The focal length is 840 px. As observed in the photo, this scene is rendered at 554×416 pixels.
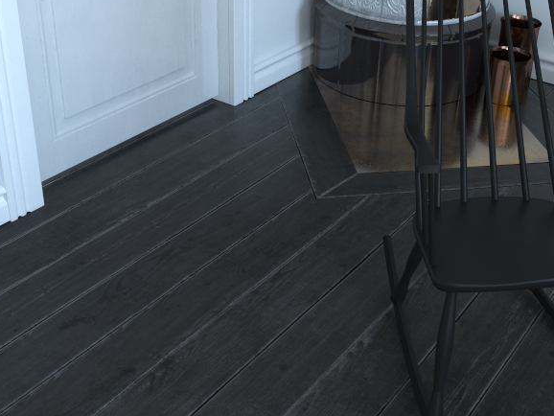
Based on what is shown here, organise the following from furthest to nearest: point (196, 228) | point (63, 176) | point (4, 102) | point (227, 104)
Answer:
point (227, 104)
point (63, 176)
point (196, 228)
point (4, 102)

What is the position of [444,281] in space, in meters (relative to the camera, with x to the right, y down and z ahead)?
(0.34, 0.15, 1.72)

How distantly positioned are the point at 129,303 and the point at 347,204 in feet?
2.60

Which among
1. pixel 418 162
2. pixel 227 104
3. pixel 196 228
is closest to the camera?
pixel 418 162

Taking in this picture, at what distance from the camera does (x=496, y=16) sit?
3634mm

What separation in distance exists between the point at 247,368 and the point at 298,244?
54 centimetres

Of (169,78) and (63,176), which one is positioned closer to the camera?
(63,176)

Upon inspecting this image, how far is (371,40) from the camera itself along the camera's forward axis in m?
3.25

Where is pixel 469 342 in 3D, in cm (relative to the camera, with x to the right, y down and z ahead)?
(49, 35, 216)

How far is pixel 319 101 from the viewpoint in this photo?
3.39 m

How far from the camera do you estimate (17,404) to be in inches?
78.0

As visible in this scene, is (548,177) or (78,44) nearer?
(78,44)

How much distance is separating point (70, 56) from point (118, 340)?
0.98 meters

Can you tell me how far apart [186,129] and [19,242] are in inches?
33.1

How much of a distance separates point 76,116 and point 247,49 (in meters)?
0.78

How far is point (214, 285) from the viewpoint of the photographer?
236 centimetres

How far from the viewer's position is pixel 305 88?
3483 mm

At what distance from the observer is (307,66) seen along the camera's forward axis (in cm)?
367

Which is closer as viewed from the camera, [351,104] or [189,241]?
[189,241]

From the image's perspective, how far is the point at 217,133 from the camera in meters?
3.12

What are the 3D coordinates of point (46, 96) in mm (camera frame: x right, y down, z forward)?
(-704, -345, 2653)

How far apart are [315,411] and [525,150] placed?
1.53 m

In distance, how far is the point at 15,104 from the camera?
8.09 feet
